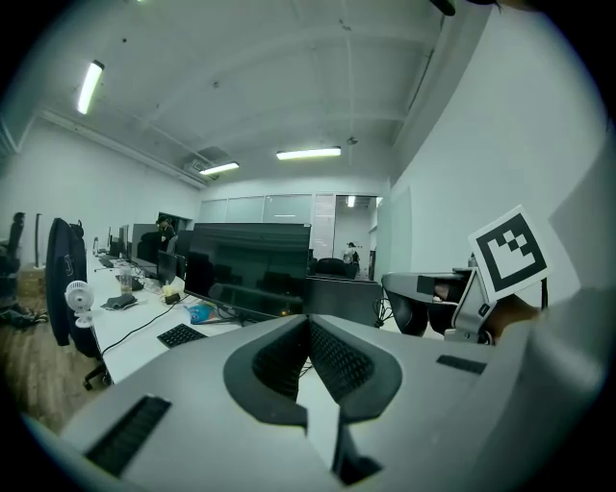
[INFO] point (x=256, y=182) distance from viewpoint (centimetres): 412
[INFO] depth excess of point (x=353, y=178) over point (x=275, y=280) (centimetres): 293
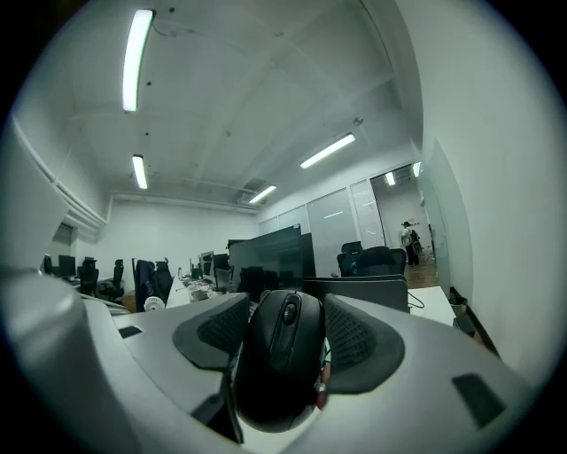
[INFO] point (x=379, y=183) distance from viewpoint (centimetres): 297
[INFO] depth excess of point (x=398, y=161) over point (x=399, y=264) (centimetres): 125
